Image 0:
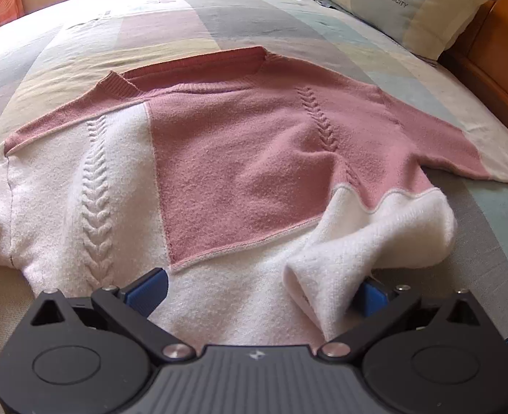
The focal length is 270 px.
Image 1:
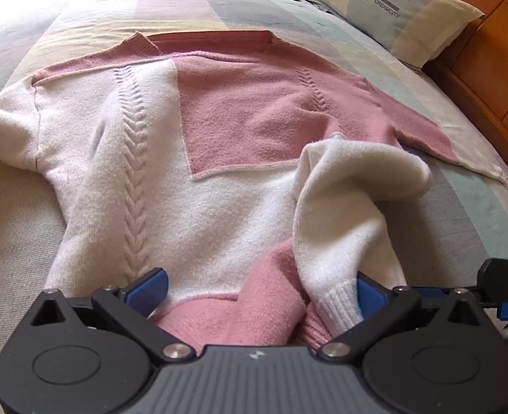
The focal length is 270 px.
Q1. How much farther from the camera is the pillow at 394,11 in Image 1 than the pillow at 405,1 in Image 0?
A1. 0.089 m

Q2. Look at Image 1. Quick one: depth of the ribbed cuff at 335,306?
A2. 0.127 m

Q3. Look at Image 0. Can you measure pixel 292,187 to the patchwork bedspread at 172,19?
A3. 0.488 m

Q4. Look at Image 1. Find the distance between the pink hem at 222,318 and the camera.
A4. 0.127 m

